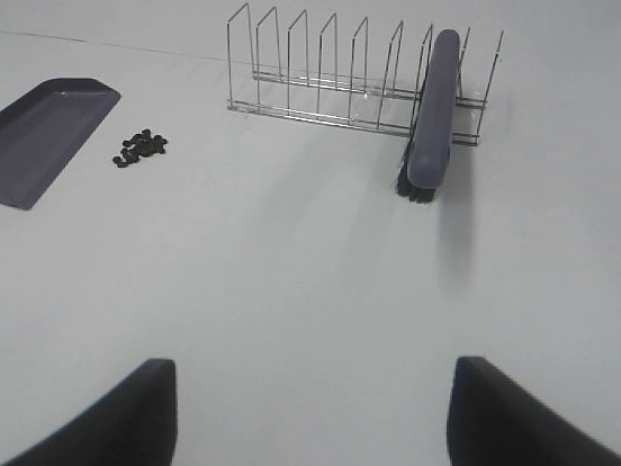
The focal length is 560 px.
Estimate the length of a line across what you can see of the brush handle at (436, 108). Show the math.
Real span: about 2.8 cm
Endpoints: (420, 106), (452, 111)
Span in pixels = sqrt((452 - 420)^2 + (111 - 106)^2) = 32 px
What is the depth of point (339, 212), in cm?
54.8
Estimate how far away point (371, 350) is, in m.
0.43
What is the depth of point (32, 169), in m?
0.58
